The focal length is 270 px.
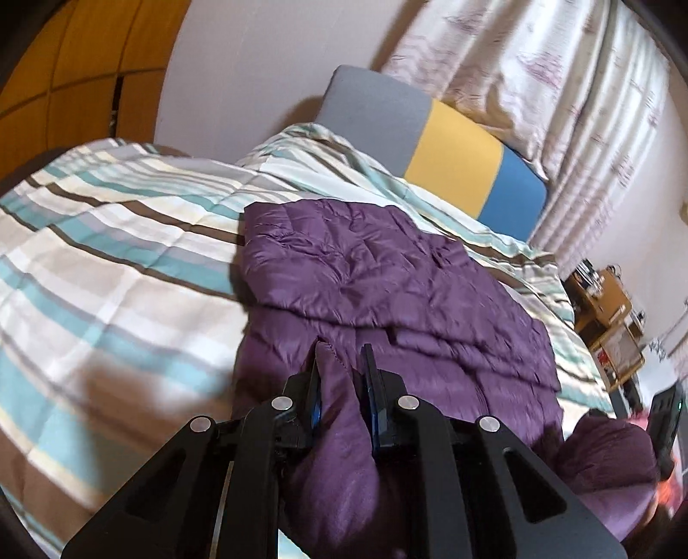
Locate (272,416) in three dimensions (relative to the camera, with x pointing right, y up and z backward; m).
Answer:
(-0.022, -0.039, -0.071)

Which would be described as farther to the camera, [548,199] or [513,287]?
[548,199]

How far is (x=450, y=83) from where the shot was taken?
84.4 centimetres

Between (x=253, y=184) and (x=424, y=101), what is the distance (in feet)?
2.68

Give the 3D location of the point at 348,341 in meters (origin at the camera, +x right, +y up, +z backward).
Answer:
(0.003, -0.045, -0.223)

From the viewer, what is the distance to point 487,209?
1001 millimetres

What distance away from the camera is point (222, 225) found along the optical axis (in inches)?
11.65

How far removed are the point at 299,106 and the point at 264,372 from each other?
4.125 feet

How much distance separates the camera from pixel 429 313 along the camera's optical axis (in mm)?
262

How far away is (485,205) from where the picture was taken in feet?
3.25

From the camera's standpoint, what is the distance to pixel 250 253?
0.24 meters

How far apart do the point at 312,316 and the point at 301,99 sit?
3.962ft

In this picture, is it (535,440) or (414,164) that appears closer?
(535,440)

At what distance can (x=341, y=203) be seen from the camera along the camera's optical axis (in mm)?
384

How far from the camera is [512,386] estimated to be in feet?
0.90

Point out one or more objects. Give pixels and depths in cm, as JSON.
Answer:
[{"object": "purple quilted jacket", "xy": [387, 284], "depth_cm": 28.5}]

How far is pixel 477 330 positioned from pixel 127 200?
470 millimetres

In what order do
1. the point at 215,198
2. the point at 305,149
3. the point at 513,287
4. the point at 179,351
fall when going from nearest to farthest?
the point at 179,351
the point at 215,198
the point at 513,287
the point at 305,149
